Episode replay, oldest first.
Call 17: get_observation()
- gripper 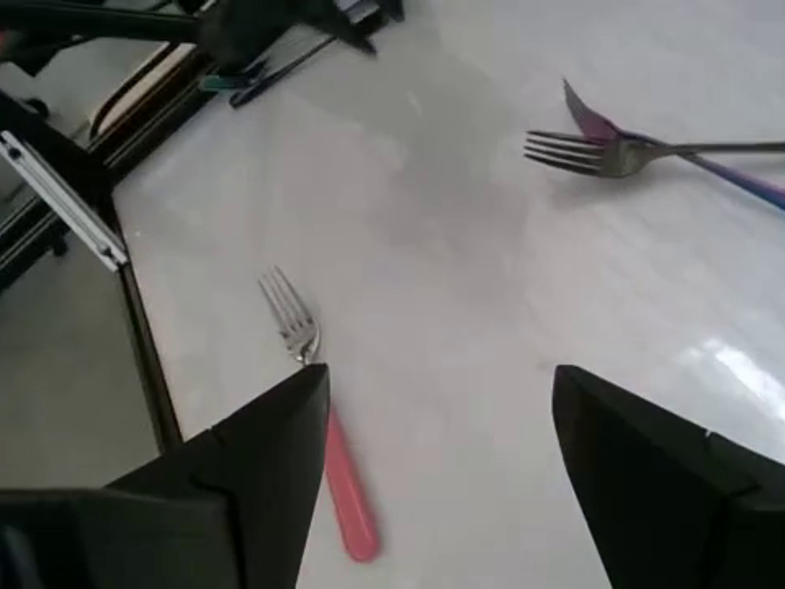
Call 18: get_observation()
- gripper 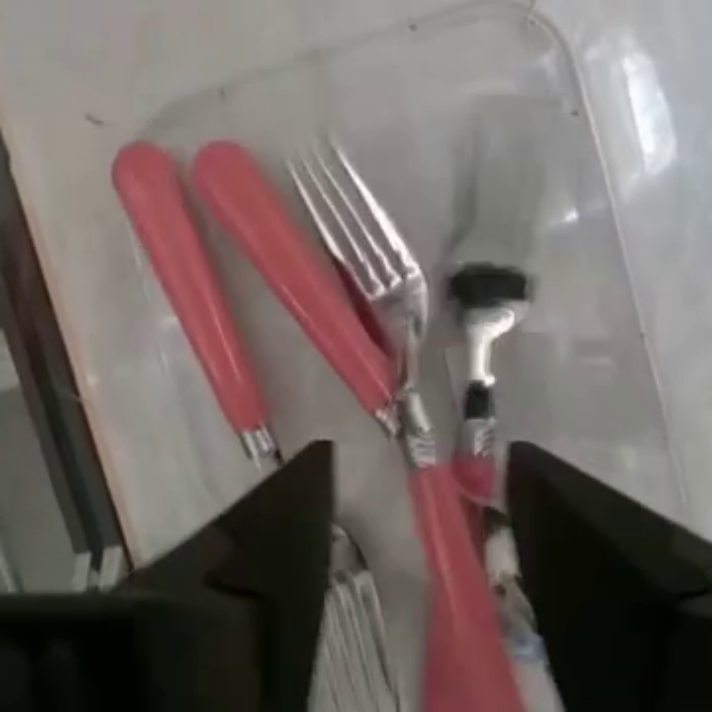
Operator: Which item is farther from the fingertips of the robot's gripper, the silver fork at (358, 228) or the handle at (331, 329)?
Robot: silver fork
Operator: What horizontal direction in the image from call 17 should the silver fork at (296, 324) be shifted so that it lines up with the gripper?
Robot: right
